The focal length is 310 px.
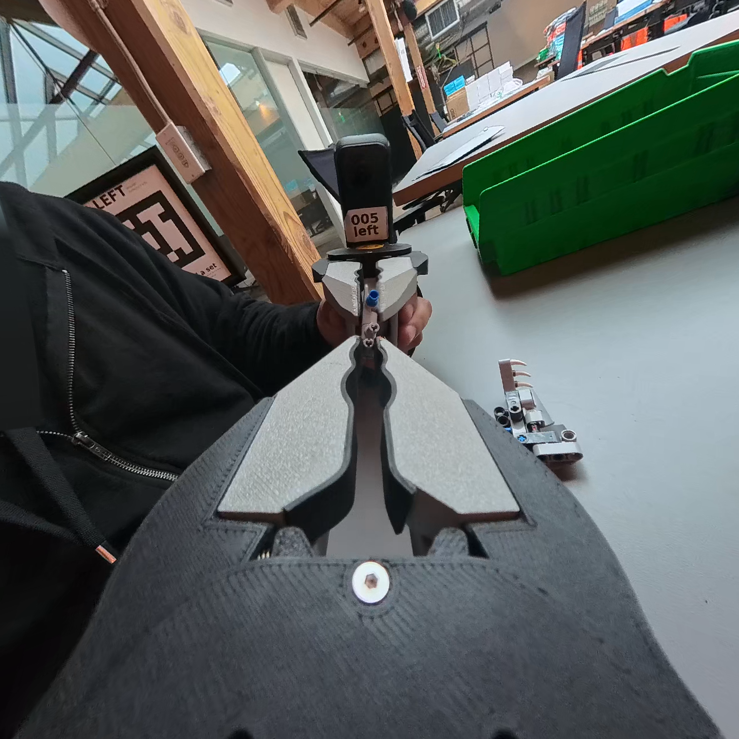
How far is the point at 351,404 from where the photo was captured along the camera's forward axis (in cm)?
9.9

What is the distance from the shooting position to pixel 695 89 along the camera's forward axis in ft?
1.24

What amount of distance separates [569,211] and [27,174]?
12.980 feet

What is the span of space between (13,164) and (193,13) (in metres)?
1.99

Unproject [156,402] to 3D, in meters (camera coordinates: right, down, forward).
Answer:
(-0.207, 0.032, 0.301)

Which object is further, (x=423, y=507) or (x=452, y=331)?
(x=452, y=331)

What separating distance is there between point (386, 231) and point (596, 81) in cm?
92.3

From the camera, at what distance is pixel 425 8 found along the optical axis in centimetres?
480.0

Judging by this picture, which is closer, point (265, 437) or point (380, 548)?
point (265, 437)

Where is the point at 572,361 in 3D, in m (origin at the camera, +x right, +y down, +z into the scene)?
(0.152, -0.006, 0.231)

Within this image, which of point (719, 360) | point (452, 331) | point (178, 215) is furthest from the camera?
point (178, 215)

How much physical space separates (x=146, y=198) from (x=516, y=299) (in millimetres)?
786

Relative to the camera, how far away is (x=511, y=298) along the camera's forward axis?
0.33 meters

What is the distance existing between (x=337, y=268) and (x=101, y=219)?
0.32m

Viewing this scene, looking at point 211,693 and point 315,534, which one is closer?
point 211,693

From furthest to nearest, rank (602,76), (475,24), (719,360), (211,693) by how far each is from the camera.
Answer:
(475,24) → (602,76) → (719,360) → (211,693)

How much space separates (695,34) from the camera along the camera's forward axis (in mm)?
639

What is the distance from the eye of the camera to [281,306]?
1.379 feet

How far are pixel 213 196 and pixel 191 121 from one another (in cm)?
17.0

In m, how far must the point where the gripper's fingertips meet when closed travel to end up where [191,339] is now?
0.29

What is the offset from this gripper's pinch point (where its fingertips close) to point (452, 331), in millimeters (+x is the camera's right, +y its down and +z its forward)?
(90, -27, 182)

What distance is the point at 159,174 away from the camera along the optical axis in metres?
0.67

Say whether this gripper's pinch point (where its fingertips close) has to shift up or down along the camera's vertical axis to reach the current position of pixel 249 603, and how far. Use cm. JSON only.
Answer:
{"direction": "down", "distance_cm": 5.0}

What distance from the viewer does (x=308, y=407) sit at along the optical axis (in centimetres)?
9.2

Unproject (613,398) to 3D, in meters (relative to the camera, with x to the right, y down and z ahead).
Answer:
(0.154, 0.019, 0.195)

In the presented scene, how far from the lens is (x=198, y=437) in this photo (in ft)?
1.02

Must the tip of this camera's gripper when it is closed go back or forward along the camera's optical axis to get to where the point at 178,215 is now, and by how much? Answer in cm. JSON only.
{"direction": "forward", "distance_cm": 54.2}
